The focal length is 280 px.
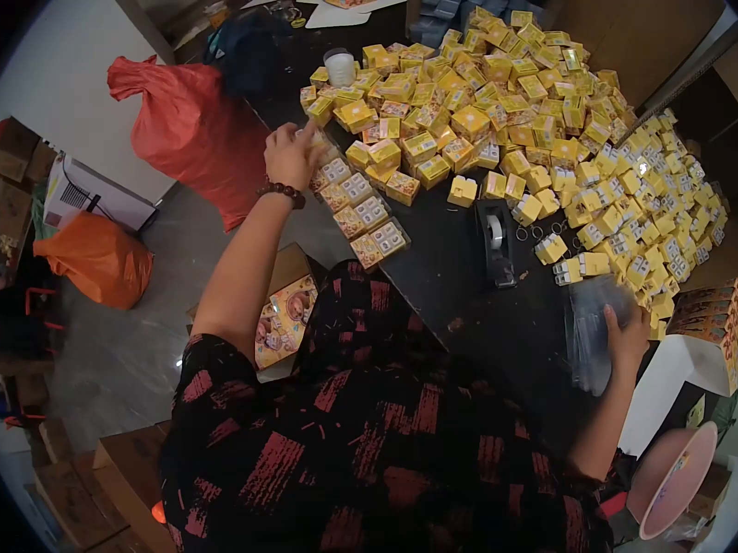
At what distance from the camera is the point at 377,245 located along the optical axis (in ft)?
1.48

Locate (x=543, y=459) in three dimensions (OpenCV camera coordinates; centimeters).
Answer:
(17.6, 19.1, 20.6)

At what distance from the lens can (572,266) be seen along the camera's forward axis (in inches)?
16.29

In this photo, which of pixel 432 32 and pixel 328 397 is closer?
pixel 328 397

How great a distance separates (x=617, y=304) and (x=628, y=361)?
11.9 centimetres

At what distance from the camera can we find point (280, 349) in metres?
0.96

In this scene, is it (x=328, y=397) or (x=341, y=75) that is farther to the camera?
(x=341, y=75)

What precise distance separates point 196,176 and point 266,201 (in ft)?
2.23

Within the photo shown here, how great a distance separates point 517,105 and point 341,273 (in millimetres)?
463

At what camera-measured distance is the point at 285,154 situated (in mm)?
399

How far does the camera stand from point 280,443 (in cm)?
20.1

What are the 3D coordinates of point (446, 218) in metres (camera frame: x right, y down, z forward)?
(0.139, -0.105, 0.494)

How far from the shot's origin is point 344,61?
460 millimetres

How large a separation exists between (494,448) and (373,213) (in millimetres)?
380

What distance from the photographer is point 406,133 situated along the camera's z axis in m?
0.46

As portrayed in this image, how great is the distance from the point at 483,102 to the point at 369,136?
21.5cm

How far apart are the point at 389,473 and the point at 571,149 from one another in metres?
0.55

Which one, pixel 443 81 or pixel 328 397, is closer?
pixel 328 397

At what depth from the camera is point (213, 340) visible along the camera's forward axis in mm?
285

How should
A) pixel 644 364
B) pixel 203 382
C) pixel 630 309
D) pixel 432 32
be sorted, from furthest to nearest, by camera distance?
1. pixel 432 32
2. pixel 644 364
3. pixel 630 309
4. pixel 203 382

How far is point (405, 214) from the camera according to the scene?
509 mm

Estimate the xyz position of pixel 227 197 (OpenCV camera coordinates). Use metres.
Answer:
(-0.583, -0.318, 1.024)

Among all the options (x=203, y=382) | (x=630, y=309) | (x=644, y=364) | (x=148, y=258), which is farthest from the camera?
(x=148, y=258)
